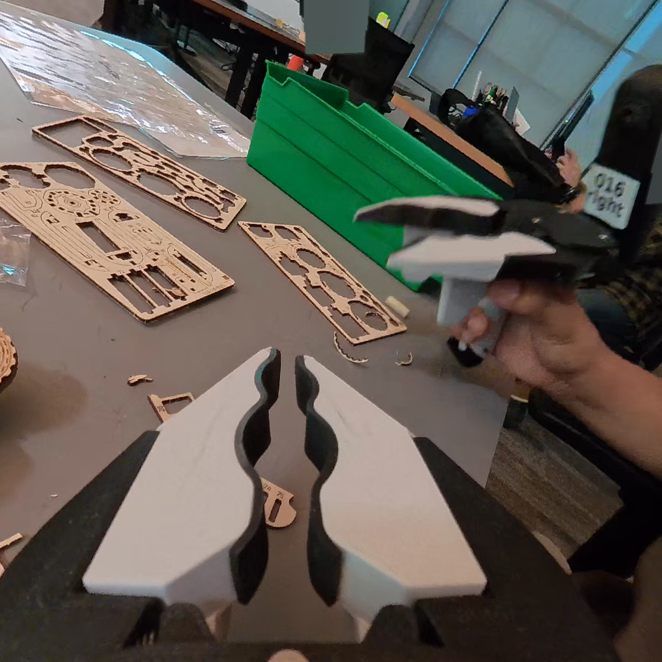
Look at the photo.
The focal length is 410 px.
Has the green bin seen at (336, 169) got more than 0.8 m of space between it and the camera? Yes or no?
No.
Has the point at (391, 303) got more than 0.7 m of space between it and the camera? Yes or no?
No.
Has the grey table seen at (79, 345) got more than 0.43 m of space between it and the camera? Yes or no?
No.
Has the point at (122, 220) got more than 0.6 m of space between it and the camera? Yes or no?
No.
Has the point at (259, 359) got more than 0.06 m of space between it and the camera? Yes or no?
Yes.
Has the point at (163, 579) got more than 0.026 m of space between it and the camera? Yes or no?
Yes.
